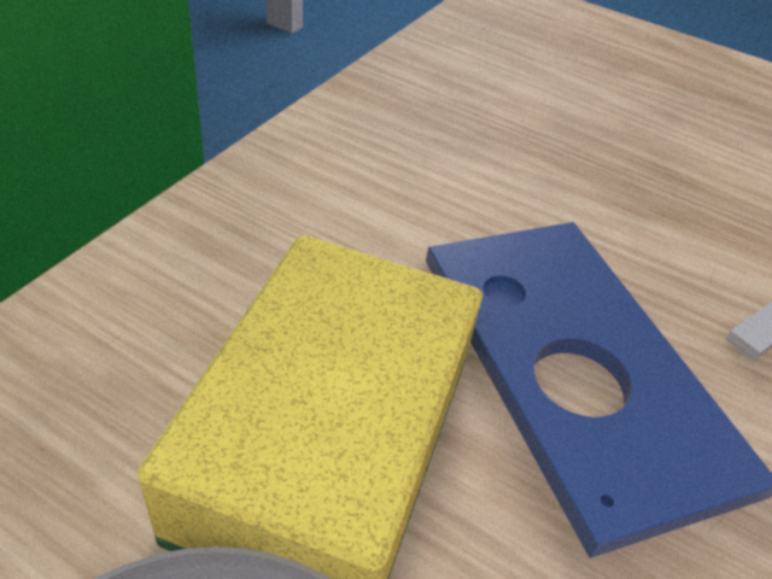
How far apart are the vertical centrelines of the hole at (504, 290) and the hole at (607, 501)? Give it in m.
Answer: 0.093
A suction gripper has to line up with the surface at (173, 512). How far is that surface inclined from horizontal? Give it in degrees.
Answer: 90
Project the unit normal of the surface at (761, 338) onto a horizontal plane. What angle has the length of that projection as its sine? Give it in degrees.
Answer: 0
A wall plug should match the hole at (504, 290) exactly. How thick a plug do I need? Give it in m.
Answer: 0.017
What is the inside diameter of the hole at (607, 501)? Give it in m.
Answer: 0.004
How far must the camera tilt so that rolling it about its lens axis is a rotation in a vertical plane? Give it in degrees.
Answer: 45
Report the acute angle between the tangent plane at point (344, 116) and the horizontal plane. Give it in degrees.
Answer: 0
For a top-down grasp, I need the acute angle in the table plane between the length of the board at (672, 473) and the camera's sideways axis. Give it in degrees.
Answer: 70
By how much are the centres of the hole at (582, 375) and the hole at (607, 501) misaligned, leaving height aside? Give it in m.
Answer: 0.049
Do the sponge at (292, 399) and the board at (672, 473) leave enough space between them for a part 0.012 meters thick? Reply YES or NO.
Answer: NO.
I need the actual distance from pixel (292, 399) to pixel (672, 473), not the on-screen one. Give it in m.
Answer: 0.127
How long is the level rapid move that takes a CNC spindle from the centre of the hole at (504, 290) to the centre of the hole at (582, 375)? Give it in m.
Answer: 0.047
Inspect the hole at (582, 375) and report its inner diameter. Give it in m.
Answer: 0.035
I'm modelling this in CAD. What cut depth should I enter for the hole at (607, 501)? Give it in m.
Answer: 0.004
